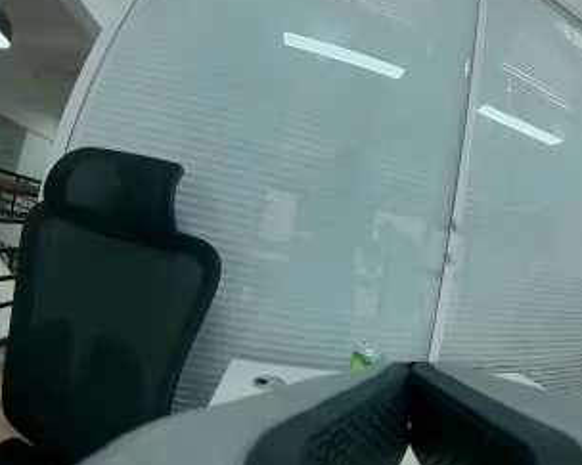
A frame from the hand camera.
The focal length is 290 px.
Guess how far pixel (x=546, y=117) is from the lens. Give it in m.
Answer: That's 0.711 meters.
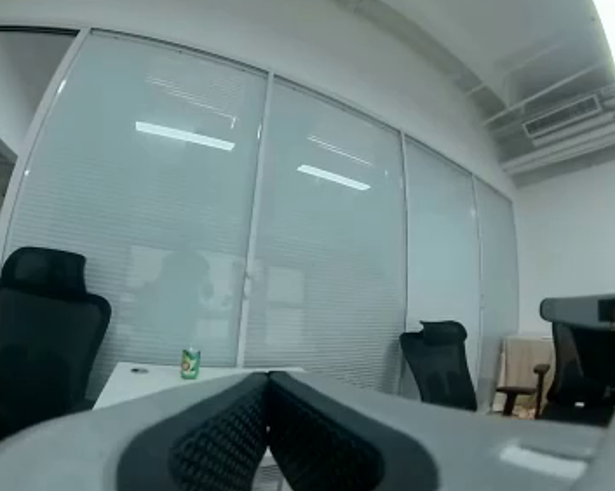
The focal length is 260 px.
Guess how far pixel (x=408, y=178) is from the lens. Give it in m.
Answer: That's 1.909 meters.
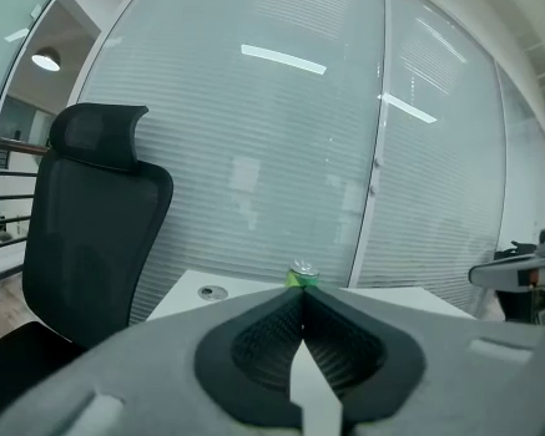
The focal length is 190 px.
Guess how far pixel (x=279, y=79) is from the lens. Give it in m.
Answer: That's 0.500 meters.
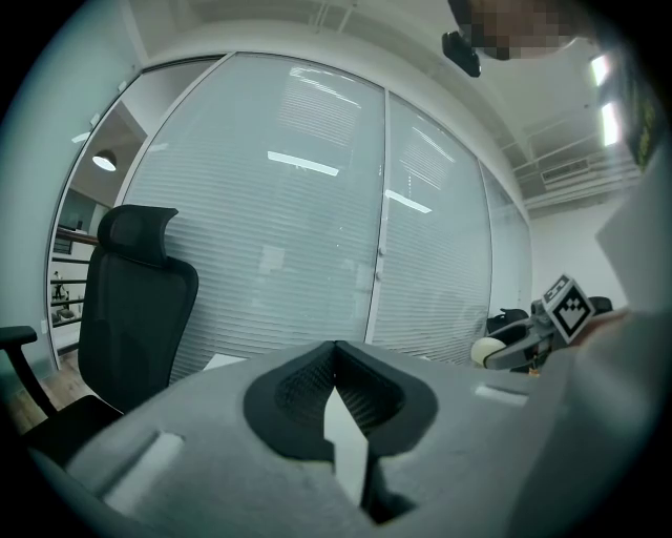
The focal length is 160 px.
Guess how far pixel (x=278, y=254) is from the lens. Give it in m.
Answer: That's 0.506 meters.
